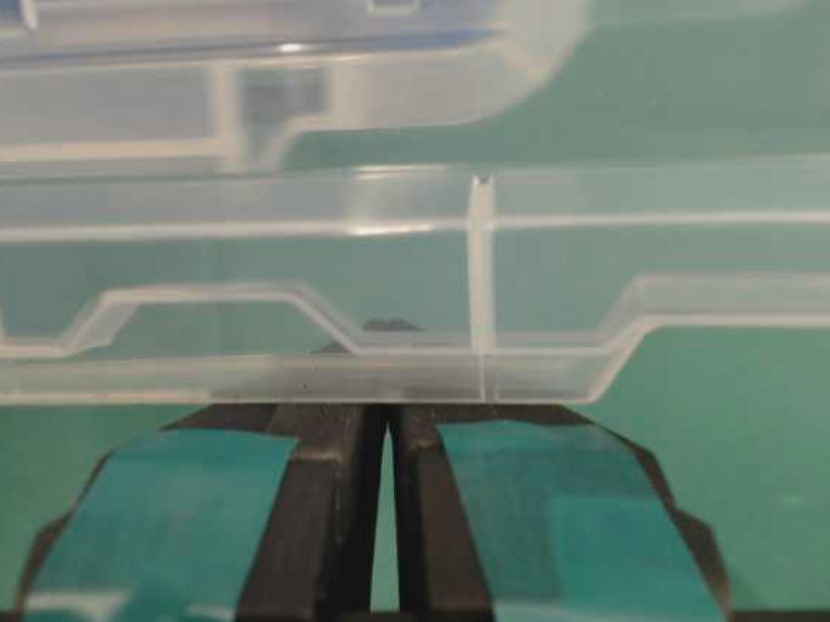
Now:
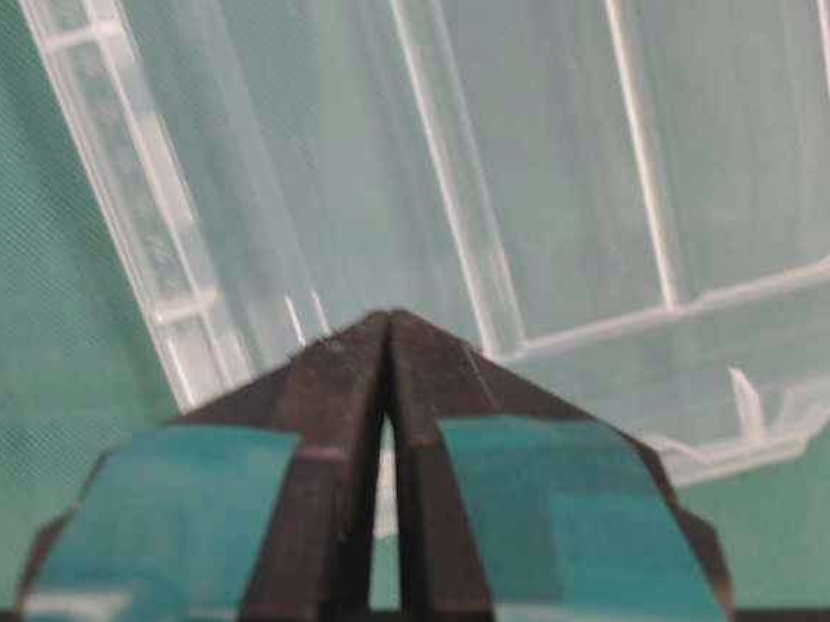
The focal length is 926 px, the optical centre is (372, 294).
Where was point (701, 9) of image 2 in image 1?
out of view
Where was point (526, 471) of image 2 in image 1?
on the gripper
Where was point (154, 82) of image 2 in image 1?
out of view
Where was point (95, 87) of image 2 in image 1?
out of view
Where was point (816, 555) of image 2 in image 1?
out of view
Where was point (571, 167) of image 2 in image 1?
out of view
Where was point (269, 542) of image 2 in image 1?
on the gripper
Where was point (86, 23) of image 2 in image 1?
out of view
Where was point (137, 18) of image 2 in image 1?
out of view
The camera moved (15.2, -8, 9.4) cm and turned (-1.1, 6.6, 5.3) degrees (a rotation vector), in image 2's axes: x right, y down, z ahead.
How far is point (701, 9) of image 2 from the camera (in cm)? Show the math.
Match in image 1: out of view, so can't triangulate
Estimated depth ≈ 20.2 cm
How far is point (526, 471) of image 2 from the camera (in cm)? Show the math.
Match in image 1: it moves with the camera, so can't triangulate
Estimated depth ≈ 8.1 cm
